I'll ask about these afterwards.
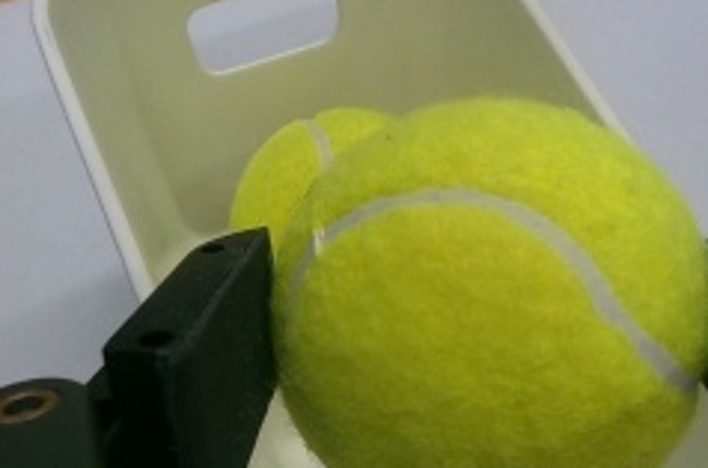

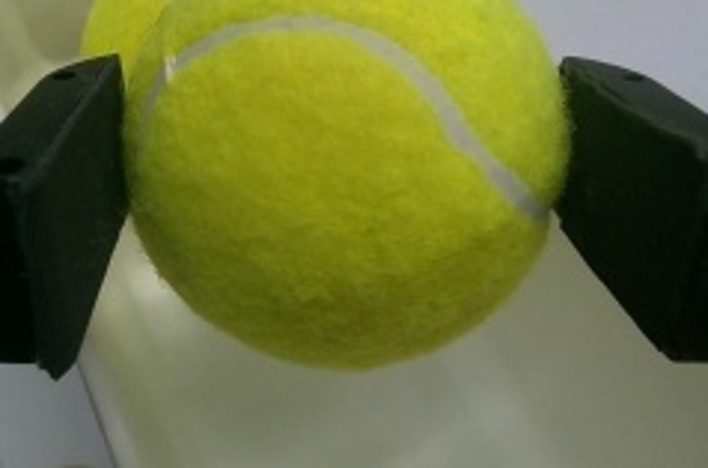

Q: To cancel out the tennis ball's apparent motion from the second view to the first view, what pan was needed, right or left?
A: right
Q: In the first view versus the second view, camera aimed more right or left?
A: left
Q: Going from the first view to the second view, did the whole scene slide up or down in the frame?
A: up
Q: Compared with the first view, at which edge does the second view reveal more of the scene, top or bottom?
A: bottom
